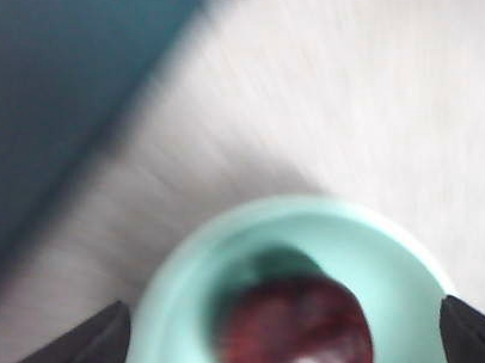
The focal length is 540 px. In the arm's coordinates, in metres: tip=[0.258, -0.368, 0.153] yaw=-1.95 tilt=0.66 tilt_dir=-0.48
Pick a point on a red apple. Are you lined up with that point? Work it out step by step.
Red apple: at (295, 349)
Spot straight below the gripper: (276, 326)
Offset right in the picture ≈ 0.007 m
Offset up in the picture ≈ -0.007 m
Picture right, in the arm's axes = (cos(yaw), sin(yaw)) = (cos(-1.95), sin(-1.95)) = (-0.370, -0.929)
Picture up, in the arm's axes = (-sin(yaw), cos(yaw)) = (0.929, -0.370)
Move = offset right × picture right + offset up × picture up = 0.007 × (-0.370, -0.929) + (-0.007) × (0.929, -0.370) = (-0.009, -0.004) m
Target = tip + move = (0.258, -0.368) + (-0.009, -0.004) = (0.249, -0.372) m
Distance to move = √((-0.009)² + (-0.004)²) = 0.010 m
Lined up (within 0.02 m)? 0.010 < 0.02, so yes
